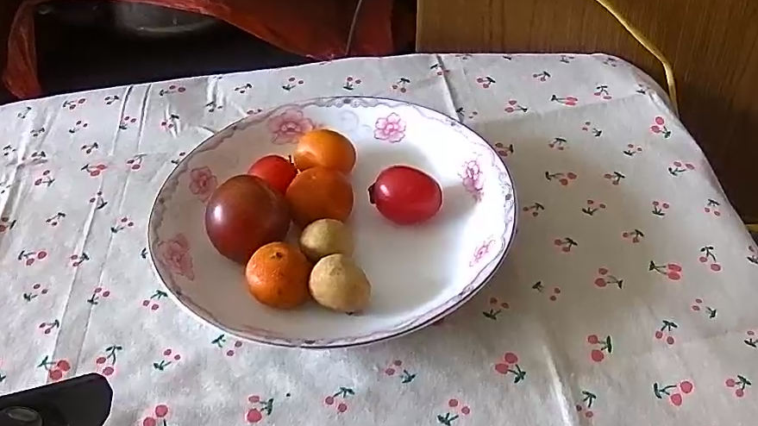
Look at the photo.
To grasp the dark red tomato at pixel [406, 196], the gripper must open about 1.4 inches.
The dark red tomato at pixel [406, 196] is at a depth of 12.6 inches.
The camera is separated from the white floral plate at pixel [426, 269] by 12.2 inches.
